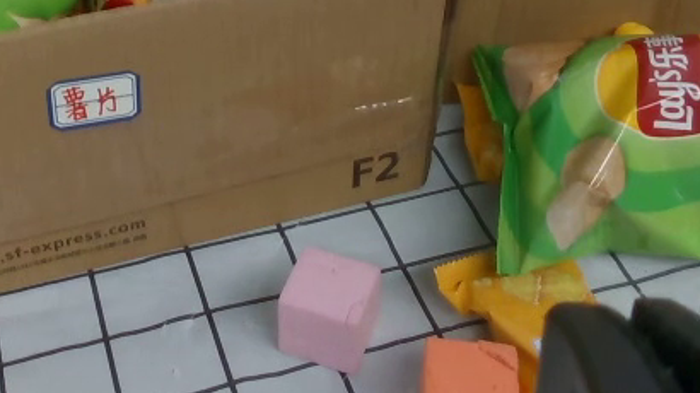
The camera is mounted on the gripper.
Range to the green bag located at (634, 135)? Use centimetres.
44.0
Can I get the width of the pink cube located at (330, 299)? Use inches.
1.6
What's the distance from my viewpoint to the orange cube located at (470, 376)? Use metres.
0.406
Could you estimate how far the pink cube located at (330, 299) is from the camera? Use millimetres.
437
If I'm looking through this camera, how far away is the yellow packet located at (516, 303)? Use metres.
0.444
